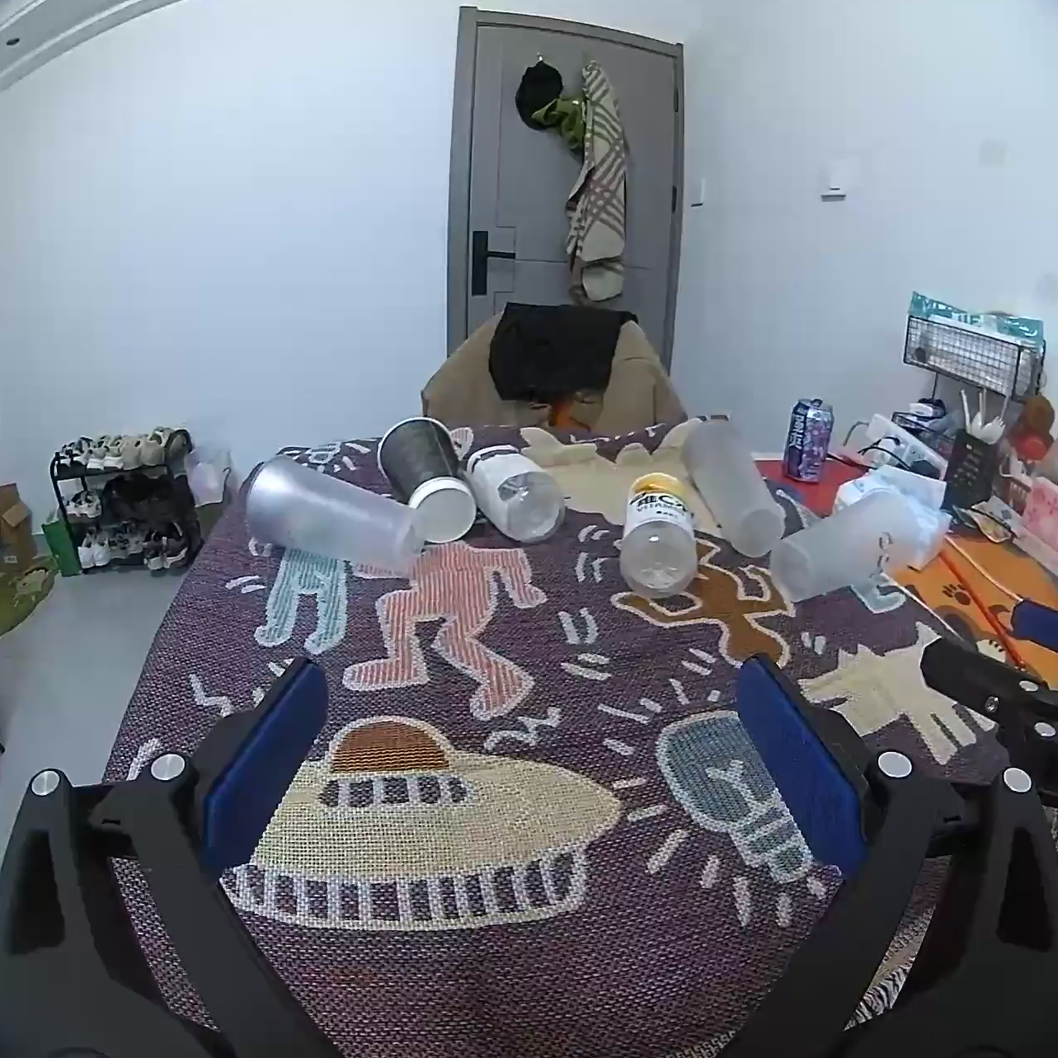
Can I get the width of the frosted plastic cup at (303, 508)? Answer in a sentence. The estimated width of the frosted plastic cup at (303, 508) is 0.069 m.
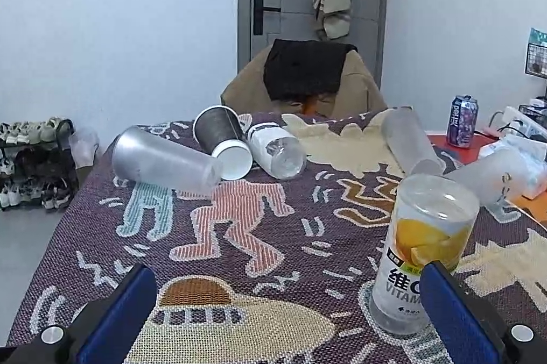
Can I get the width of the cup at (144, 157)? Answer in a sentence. The estimated width of the cup at (144, 157) is 0.067 m.
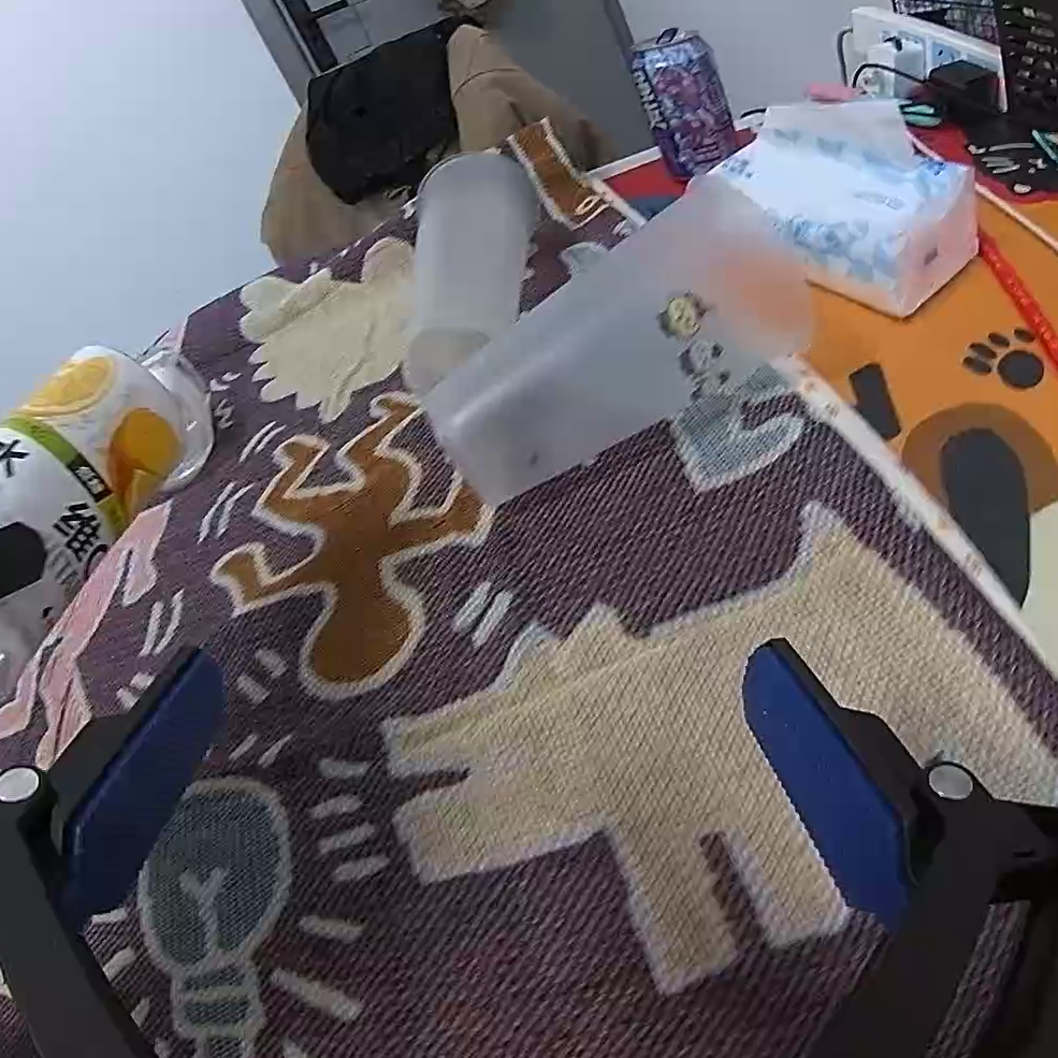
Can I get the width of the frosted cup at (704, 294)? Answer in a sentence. The estimated width of the frosted cup at (704, 294) is 0.069 m.
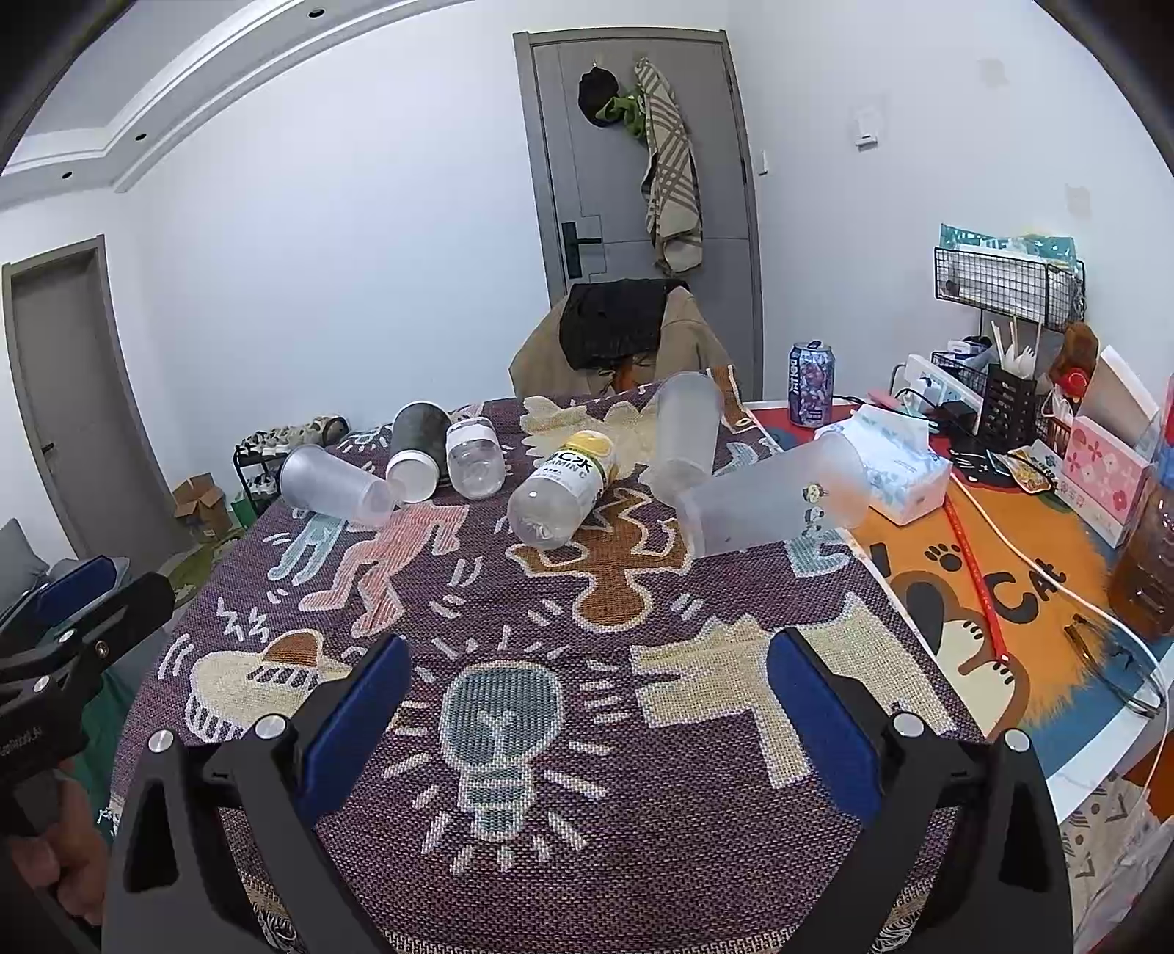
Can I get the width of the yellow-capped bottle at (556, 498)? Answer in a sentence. The estimated width of the yellow-capped bottle at (556, 498) is 0.060 m.
